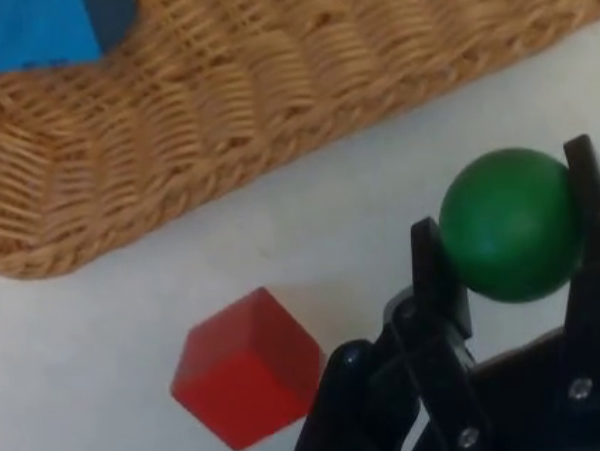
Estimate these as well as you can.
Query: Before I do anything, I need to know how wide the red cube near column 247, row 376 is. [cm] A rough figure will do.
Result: 7 centimetres.
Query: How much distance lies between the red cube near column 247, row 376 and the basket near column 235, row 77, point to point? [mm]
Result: 134 millimetres.
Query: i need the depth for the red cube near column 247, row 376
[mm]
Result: 395 millimetres.
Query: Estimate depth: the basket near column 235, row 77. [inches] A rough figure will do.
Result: 13 inches.
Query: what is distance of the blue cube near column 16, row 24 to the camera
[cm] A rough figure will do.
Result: 28 centimetres.
